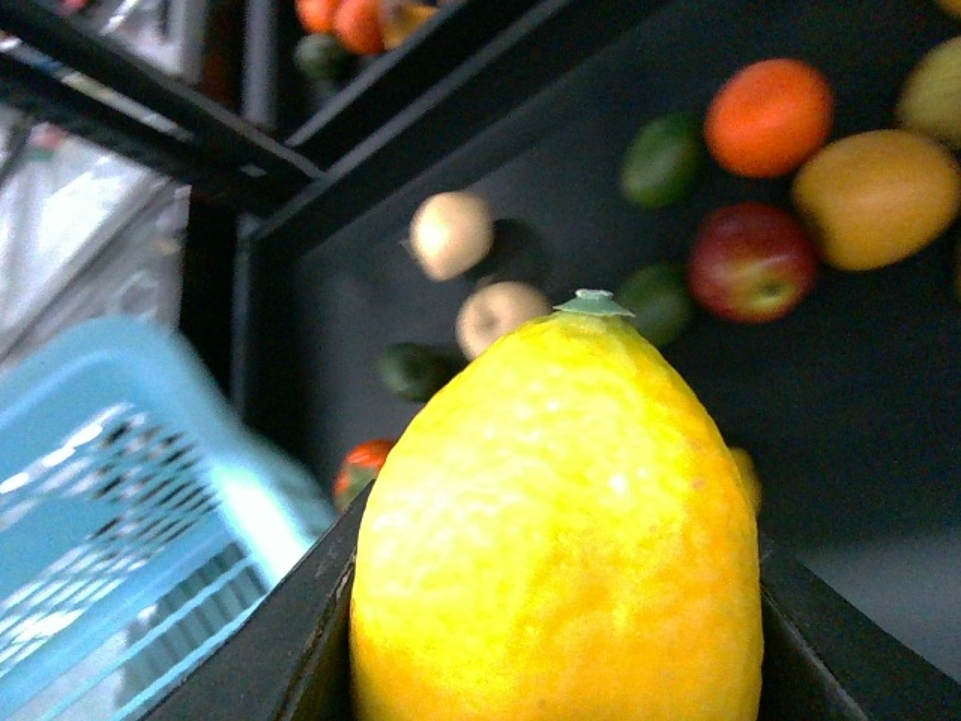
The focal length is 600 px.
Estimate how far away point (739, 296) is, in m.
0.400
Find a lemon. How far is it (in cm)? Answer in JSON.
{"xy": [559, 526], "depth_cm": 6.2}
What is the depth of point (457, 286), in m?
0.635
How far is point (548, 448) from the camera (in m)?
0.065
